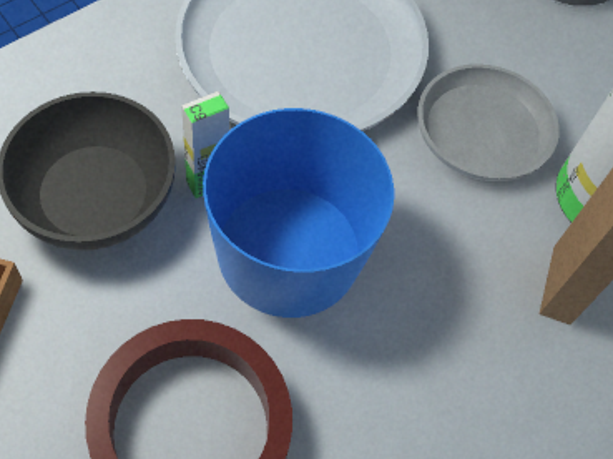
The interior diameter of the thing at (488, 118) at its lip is 7.8 centimeters.
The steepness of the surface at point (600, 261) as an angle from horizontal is 90°.
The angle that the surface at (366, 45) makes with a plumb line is 90°.
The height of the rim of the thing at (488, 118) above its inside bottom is 1.1 centimeters.
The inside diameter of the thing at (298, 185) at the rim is 9.0 centimeters.
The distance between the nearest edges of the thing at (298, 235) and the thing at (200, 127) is 0.8 centimeters.
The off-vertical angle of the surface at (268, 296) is 6°.
